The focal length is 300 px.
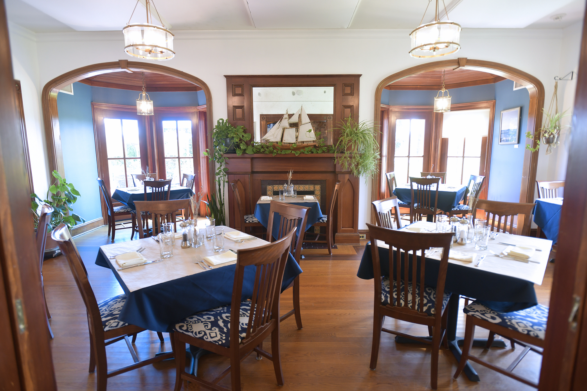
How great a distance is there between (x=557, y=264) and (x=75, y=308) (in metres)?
3.60

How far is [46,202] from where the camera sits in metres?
4.03

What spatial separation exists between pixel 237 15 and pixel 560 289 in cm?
435

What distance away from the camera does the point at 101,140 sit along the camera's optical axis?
5961 millimetres

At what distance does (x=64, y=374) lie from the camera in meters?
2.03

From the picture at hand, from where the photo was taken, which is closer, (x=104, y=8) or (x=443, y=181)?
(x=104, y=8)

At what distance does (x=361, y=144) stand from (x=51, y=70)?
4.77 metres

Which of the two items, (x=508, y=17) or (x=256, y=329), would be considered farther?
(x=508, y=17)

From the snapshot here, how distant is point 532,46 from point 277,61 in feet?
12.4

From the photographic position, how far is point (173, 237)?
2191mm

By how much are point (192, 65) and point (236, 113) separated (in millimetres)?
954

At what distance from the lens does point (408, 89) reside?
6691 mm

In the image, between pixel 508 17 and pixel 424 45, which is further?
pixel 508 17

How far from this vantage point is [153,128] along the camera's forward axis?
6484 mm

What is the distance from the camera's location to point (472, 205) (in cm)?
234

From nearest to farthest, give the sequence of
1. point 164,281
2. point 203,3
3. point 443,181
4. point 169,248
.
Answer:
1. point 164,281
2. point 169,248
3. point 203,3
4. point 443,181

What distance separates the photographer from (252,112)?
457 centimetres

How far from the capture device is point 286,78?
4484 millimetres

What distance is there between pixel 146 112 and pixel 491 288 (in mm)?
5641

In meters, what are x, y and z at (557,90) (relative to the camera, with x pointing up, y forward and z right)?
(1.56, 4.48, 3.93)

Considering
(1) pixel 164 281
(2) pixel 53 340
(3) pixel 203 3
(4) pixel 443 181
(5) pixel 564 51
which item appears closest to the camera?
(1) pixel 164 281

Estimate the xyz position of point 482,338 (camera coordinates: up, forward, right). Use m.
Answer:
(-1.13, 2.37, 1.49)

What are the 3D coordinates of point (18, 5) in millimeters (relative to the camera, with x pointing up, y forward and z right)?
(2199, 3473, -3179)
